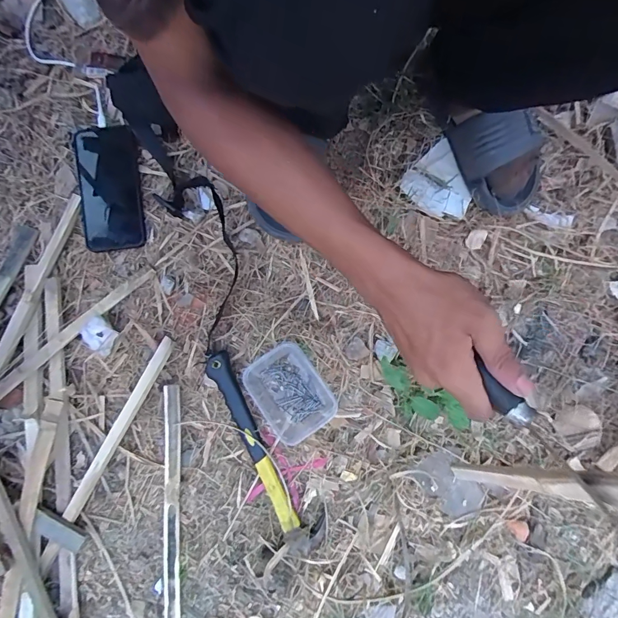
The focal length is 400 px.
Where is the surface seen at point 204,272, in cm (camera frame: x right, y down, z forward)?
(-14.3, -5.0, 54.0)

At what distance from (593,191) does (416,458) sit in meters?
0.438

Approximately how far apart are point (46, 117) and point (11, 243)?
0.625 feet

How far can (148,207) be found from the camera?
0.559 meters

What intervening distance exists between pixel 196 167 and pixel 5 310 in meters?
0.330

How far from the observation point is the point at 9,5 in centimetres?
61.5

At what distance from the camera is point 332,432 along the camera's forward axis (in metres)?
0.501

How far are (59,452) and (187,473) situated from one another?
0.174 metres

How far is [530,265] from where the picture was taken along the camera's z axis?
1.765 feet

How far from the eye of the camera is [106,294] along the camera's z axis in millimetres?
548

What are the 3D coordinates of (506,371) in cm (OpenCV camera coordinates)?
(13.5, 4.3, 27.3)

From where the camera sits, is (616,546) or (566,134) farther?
(566,134)

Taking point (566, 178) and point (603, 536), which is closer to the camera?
point (603, 536)

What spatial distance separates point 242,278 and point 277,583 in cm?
38.8

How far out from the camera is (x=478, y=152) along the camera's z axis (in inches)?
20.45

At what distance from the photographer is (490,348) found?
0.273 m

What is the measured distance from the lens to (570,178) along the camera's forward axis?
553 millimetres

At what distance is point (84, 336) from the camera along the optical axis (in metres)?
0.516

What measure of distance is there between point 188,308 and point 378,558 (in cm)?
39.5

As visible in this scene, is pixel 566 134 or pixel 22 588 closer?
pixel 22 588

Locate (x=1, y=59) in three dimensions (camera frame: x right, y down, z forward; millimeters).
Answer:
(-480, -389, 614)
